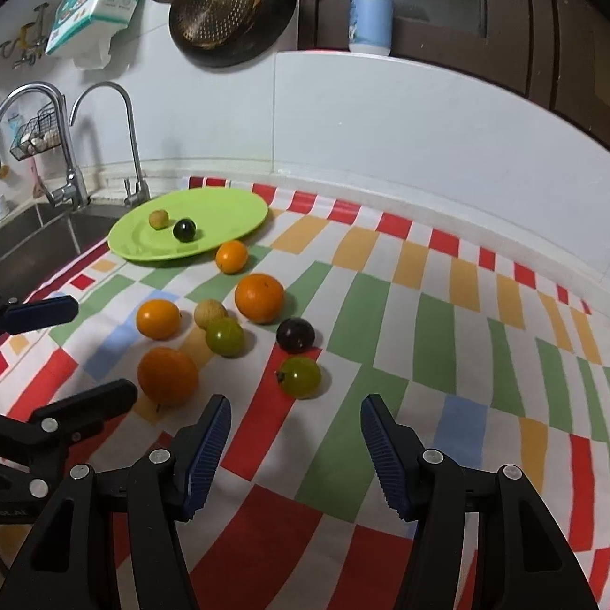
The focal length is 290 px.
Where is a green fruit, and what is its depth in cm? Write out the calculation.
Pixel: (300, 376)
Edges: (280, 367), (318, 386)
Span in the image = √((318 − 280)² + (386 − 367)²) = 42 px
True span ≈ 2.7 cm
Depth = focal length × true span ÷ span in the image = 290 × 2.7 ÷ 42 = 18.6 cm
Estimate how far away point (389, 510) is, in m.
0.133
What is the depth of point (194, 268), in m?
0.289
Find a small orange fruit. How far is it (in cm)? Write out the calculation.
Pixel: (258, 295)
Edges: (239, 281), (279, 312)
Span in the image = √((279 − 239)² + (312 − 281)²) = 51 px
True span ≈ 4.0 cm
Depth = focal length × true span ÷ span in the image = 290 × 4.0 ÷ 51 = 22.7 cm
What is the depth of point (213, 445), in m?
0.093
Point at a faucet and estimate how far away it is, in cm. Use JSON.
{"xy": [141, 195], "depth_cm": 42.1}
